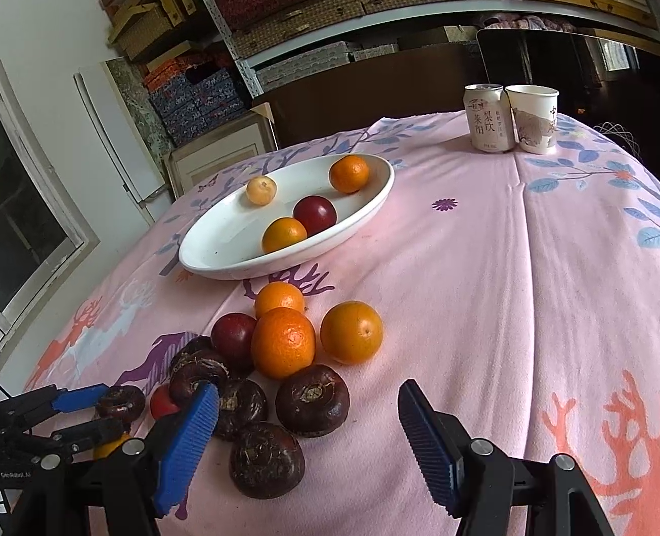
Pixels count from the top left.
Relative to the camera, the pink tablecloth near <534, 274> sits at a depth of 18.5 centimeters.
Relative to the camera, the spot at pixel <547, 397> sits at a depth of 11.9 centimeters.
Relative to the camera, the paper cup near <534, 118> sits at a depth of 28.8 centimeters.
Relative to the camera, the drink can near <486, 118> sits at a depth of 33.0 centimeters.
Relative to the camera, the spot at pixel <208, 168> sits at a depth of 134.6 centimeters.
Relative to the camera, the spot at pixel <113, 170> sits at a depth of 118.8 centimeters.
